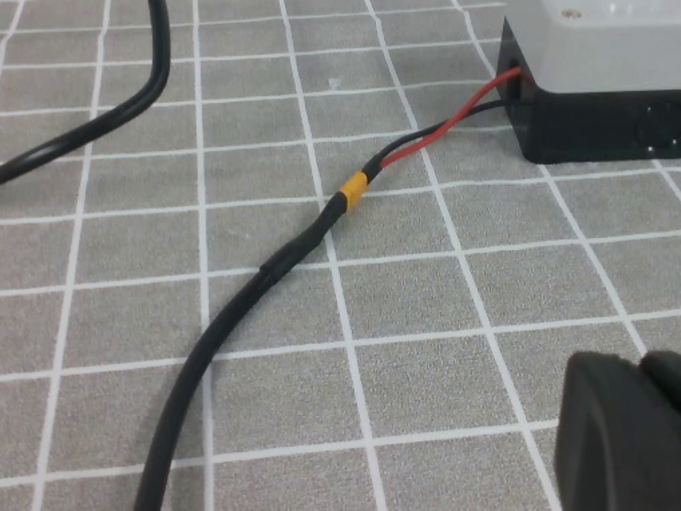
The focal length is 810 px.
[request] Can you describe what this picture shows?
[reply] A black cable with an orange band splits into a red and a black wire that run to a grey and black box on a grey surface with white grid lines.
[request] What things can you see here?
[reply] I can see a cable with red and black wires, another black cable, a grey and black box, a gridded surface and part of a dark gripper.
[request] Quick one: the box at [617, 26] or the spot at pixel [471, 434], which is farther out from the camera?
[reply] The box at [617, 26].
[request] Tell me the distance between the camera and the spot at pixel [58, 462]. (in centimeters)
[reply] 24.7 centimetres.
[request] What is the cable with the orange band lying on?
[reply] A grey surface with a white grid
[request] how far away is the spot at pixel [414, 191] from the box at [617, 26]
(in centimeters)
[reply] 10.0 centimetres.
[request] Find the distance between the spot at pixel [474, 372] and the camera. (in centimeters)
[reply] 27.3 centimetres.
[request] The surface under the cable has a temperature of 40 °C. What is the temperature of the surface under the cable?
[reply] The surface is at 40 °C.
